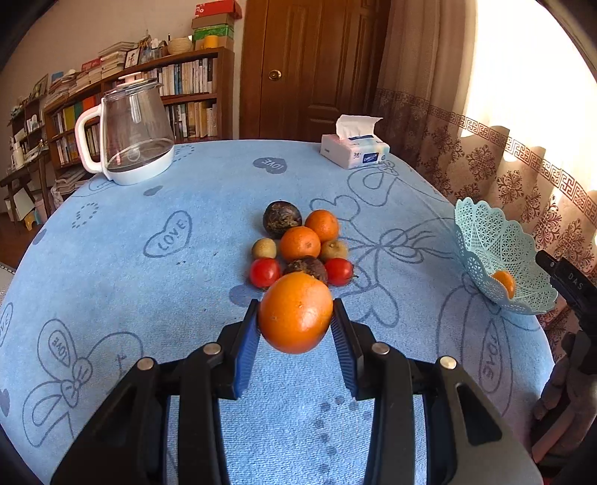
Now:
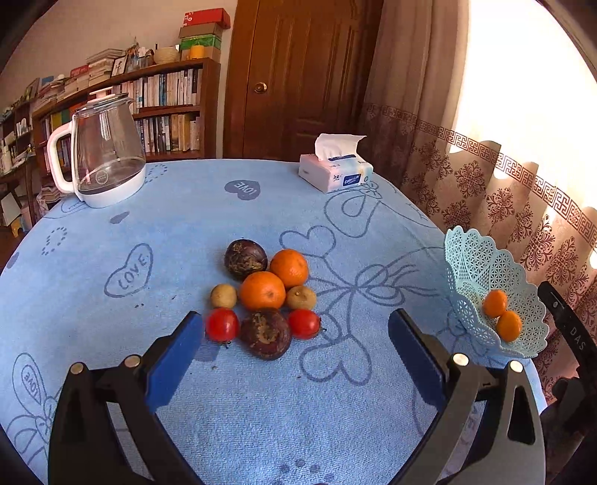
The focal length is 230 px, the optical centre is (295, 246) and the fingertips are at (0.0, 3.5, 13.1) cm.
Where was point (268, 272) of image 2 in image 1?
[305, 227]
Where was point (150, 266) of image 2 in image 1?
[189, 229]
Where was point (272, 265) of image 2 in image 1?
[307, 223]
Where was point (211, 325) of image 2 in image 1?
[254, 272]
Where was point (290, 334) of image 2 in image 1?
[327, 278]
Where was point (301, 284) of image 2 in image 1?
[334, 238]
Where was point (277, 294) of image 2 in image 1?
[315, 245]
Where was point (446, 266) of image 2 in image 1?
[459, 235]
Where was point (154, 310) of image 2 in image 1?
[196, 266]
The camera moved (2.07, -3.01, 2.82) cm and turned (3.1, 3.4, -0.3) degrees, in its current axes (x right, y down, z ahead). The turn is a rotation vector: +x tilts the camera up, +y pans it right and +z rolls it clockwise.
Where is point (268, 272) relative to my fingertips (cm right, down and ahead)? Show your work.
Same point in image 1: (305, 227)
Lens distortion: small
Corrected for the turn = (305, 227) rotated by (-3.1, -3.4, 0.3) degrees = (291, 240)
Parallax in y = 240 - 272 = -32 px
Pixels from centre = 240 - 246 = -6 px
Depth = (focal length * move down - pixels from centre * move ahead) / parallax = (230 * (-3.01) - (-6) * 2.82) / (-32) = (-692.3 - (-16.92)) / (-32) = -675.38 / (-32) = 21.1 cm
Right of the camera = (x - centre x) * depth / focal length = (268 - 295) * 21.1 / 230 = -2.5 cm
Down from the camera = (y - centre y) * depth / focal length = (272 - 246) * 21.1 / 230 = 2.4 cm
Offset = (right, down, depth) - fingertips = (-2.5, 2.4, 21.1) - (0.0, 3.5, 13.1) = (-2.5, -1.1, 8.0) cm
Is that point where the fingertips would close? no
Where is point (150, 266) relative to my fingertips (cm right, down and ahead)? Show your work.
Same point in image 1: (189, 229)
Lens distortion: too large to triangulate
Depth by eye ~ 21.9 cm
Right of the camera ~ -16.3 cm
Down from the camera ~ 2.3 cm
Offset = (right, down, depth) - fingertips = (-16.3, 2.3, 21.9) - (0.0, 3.5, 13.1) = (-16.3, -1.2, 8.8) cm
Is that point where the fingertips would close? no
